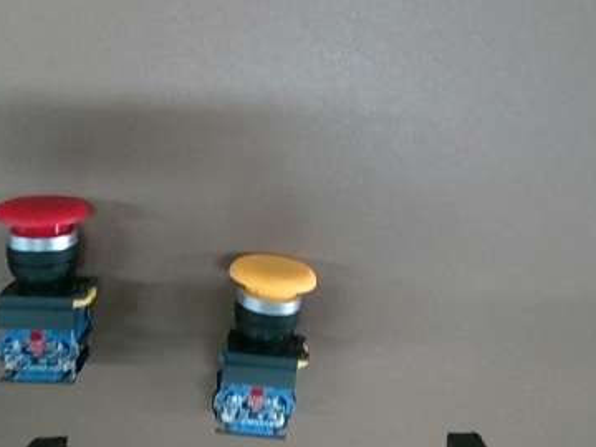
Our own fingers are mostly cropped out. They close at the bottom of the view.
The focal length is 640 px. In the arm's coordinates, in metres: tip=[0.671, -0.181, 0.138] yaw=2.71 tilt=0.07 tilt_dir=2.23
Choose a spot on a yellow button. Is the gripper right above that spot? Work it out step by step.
Yellow button: at (265, 346)
Where the gripper would land: (256, 308)
Offset right in the image ~ 0.003 m
Offset up in the image ~ -0.019 m
Image right, in the arm's axes = (cos(yaw), sin(yaw)) = (cos(2.71), sin(2.71)) = (-0.908, 0.418)
Image up, in the arm's axes = (-sin(yaw), cos(yaw)) = (-0.418, -0.908)
Move = offset right * image right + offset up * image up = 0.003 * (-0.908, 0.418) + (-0.019) * (-0.418, -0.908) = (0.005, 0.019) m
New position = tip + move = (0.671, -0.181) + (0.005, 0.019) = (0.676, -0.162) m
Length of the move = sqrt(0.005**2 + 0.019**2) = 0.01965 m
Lined up (within 0.02 m)? 0.01965 < 0.02, so yes
